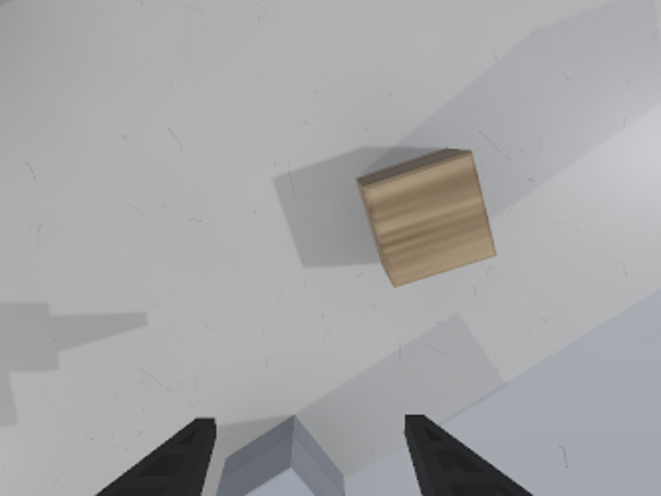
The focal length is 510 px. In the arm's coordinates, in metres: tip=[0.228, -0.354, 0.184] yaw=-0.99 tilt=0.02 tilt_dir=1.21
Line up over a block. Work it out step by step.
Block: pixel (427, 215)
Going straight down, the gripper lands at: (312, 300)
Error right in the image ≈ 0.035 m
Error up in the image ≈ 0.037 m
Image right, in the arm's axes = (cos(yaw), sin(yaw)) = (cos(-0.99), sin(-0.99)) = (0.549, -0.836)
Image up, in the arm's axes = (-sin(yaw), cos(yaw)) = (0.836, 0.549)
Move = error right × image right + error up × image up = 0.035 × (0.549, -0.836) + 0.037 × (0.836, 0.549) = (0.050, -0.009) m
New position = tip + move = (0.228, -0.354) + (0.050, -0.009) = (0.278, -0.363) m
Length of the move = √(0.050² + (-0.009)²) = 0.051 m
Lined up already (within 0.02 m)? 0.051 ≥ 0.02, so no
